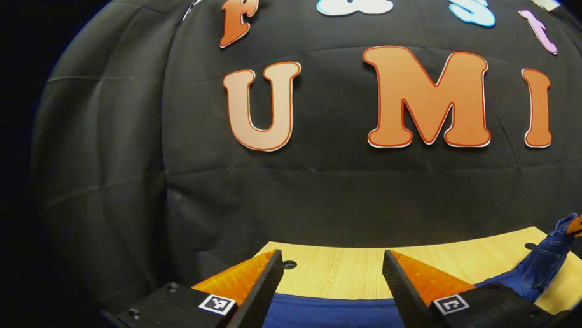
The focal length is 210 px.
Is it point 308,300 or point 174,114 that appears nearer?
point 308,300

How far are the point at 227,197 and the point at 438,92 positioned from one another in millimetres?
806

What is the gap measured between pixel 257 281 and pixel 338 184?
20.63 inches

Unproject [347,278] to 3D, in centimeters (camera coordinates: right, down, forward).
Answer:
(14.7, 37.5, 48.6)

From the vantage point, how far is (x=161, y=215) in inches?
27.97

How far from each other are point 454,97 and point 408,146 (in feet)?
0.710

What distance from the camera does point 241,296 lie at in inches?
3.29

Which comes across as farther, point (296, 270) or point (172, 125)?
point (172, 125)

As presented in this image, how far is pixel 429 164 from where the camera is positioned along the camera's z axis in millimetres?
478

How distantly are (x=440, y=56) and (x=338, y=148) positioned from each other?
1.468 feet

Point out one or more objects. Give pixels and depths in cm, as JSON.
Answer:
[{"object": "jeans", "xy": [333, 318], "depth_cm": 32.5}]

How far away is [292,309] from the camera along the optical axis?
1.236 ft

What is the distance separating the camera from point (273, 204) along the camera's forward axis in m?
0.694

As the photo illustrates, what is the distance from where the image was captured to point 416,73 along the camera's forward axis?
0.424 metres

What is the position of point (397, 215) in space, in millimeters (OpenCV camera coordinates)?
(330, 187, 559)

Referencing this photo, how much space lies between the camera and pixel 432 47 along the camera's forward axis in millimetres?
385

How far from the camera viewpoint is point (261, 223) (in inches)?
28.80
